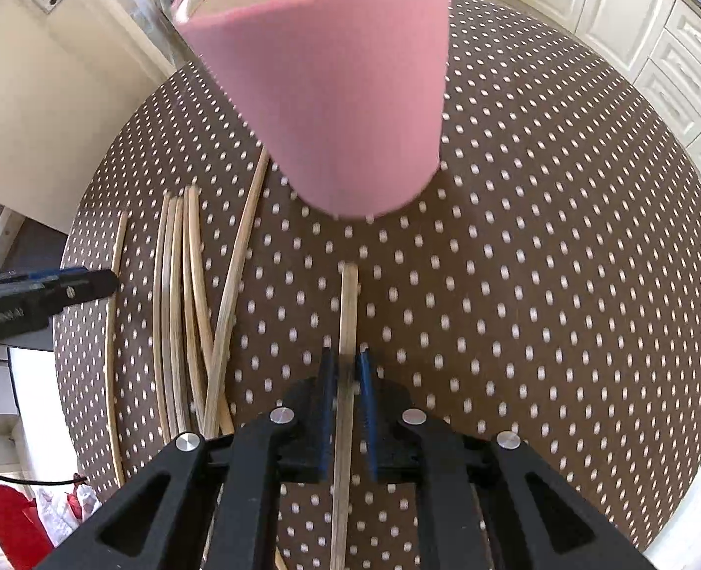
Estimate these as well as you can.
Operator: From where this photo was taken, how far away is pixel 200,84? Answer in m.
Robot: about 0.190 m
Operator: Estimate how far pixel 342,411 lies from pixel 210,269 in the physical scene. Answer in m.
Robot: about 0.096 m
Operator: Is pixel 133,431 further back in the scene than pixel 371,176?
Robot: yes
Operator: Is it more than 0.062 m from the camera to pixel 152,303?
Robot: yes
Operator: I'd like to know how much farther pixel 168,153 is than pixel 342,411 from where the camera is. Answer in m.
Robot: about 0.055 m
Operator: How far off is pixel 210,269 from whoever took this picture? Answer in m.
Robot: about 0.148 m
